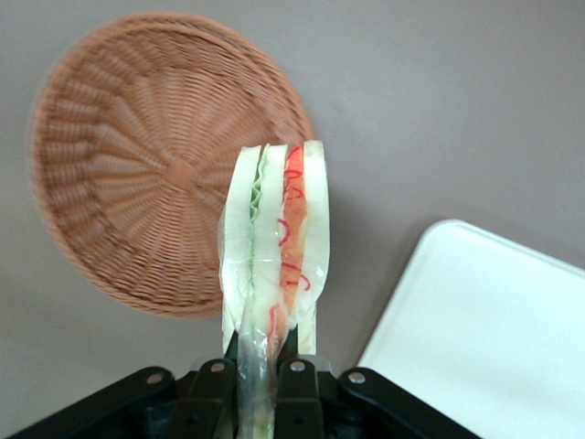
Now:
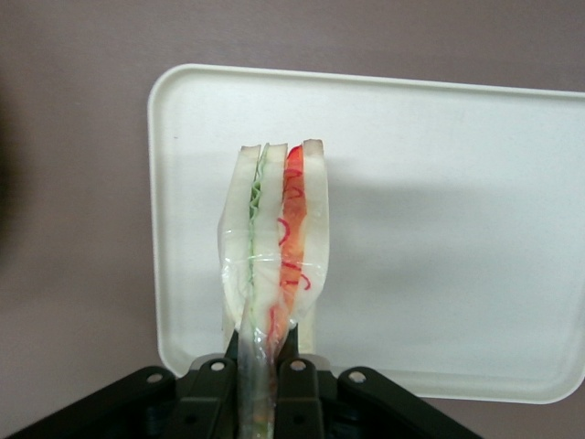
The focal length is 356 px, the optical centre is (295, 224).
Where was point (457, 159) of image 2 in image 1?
out of view
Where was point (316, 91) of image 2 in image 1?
[533, 259]
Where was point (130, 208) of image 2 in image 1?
[370, 288]
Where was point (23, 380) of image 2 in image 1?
hidden
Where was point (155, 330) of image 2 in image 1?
hidden
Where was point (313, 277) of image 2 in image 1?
moved
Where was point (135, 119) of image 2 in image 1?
[404, 235]
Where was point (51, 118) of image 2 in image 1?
[348, 216]
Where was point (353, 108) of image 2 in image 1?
[553, 277]
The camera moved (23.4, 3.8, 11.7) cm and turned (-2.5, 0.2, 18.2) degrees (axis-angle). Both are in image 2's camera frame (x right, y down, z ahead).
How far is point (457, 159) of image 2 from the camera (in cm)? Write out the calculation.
Same point in image 1: out of view, so can't triangulate
Depth by eye ~ 27.3 cm
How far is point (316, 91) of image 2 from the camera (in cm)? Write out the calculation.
Same point in image 1: (533, 259)
Lens distortion: small
Without the rotation = (533, 259) rotated by (2.5, -0.2, -18.2) degrees = (528, 168)
Shift in x = 528 - 316 = 212 px
Pixels from centre = 528 - 295 = 233 px
Depth = (focal length * move right - pixels from centre * move ahead) / shift = (356 * 23.4 - 233 * 11.7) / 212 = (8330.4 - 2726.1) / 212 = 5604.3 / 212 = 26.4 cm
